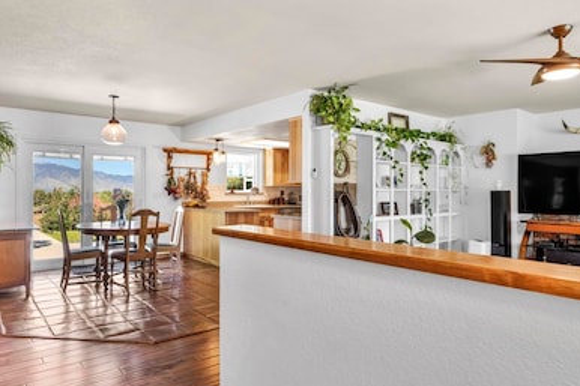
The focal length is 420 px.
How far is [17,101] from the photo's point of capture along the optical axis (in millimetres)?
5309

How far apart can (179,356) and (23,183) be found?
14.1ft

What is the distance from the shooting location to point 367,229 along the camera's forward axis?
16.1 ft

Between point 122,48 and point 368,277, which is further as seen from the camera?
point 122,48

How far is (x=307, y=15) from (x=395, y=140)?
2724 millimetres

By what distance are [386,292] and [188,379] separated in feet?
6.51

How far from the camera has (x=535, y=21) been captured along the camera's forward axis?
2840 mm

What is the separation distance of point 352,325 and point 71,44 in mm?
3233

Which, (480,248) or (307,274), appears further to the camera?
(480,248)

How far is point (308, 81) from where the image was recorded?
173 inches

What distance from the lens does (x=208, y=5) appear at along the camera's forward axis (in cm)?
262

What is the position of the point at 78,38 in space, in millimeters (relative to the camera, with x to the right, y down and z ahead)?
(-1612, -1177, 3182)

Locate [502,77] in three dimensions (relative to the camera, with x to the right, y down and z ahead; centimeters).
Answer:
(211, -114, 415)

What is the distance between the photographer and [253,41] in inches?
127

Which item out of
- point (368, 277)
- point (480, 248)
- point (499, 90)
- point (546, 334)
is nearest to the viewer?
point (546, 334)

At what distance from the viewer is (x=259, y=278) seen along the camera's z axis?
1618 millimetres

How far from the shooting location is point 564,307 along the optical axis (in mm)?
808

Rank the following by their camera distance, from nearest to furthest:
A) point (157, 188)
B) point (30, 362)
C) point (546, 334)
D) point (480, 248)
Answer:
1. point (546, 334)
2. point (30, 362)
3. point (480, 248)
4. point (157, 188)

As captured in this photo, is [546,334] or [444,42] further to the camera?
[444,42]

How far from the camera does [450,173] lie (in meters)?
6.11

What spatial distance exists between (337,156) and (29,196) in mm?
4413

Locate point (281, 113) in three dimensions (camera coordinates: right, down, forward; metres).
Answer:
(-0.10, -0.97, 5.09)

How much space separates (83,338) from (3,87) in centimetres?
311
